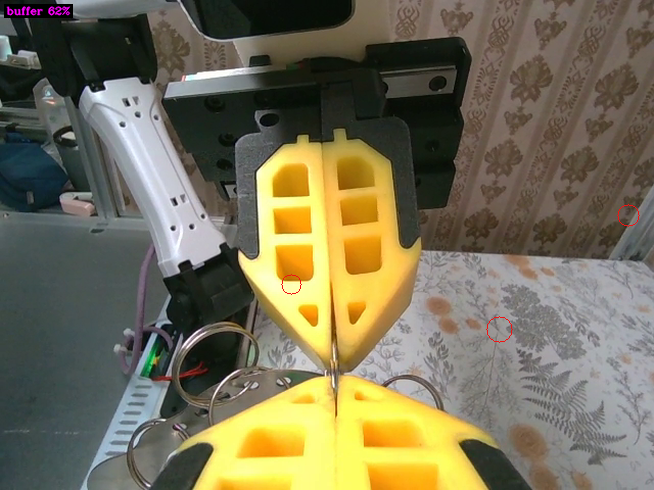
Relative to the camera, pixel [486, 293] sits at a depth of 637mm.
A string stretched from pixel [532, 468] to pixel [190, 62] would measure 694mm.
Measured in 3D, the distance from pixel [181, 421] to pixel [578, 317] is 577mm.
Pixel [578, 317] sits 608mm from the camera.
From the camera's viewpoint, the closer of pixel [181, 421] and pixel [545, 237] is pixel [181, 421].
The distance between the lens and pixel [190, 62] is 606mm.
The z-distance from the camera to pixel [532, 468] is 413mm.
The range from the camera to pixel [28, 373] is 458mm.
